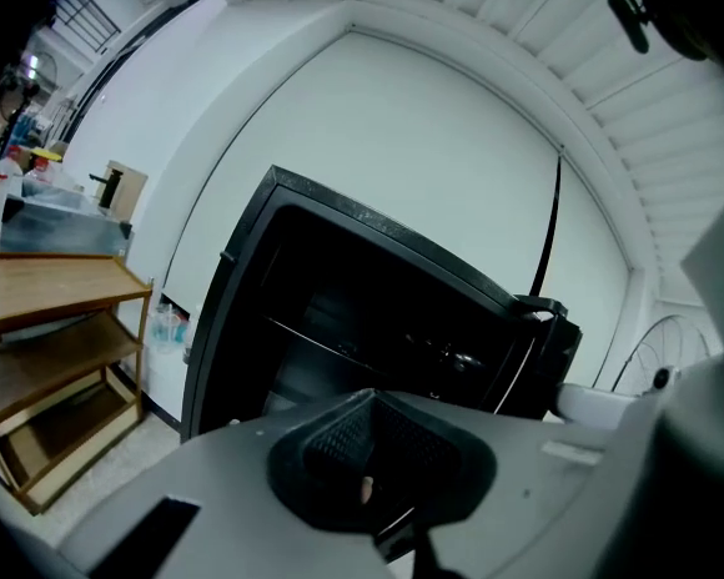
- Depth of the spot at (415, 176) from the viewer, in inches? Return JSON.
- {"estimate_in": 29.0}
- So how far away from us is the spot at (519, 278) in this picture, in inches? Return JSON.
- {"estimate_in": 30.8}
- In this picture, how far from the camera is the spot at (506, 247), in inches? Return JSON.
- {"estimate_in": 30.3}
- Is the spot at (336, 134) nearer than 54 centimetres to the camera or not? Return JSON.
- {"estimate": false}
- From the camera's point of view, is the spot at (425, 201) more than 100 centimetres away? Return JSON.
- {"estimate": false}
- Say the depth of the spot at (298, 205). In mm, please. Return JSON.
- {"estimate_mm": 179}
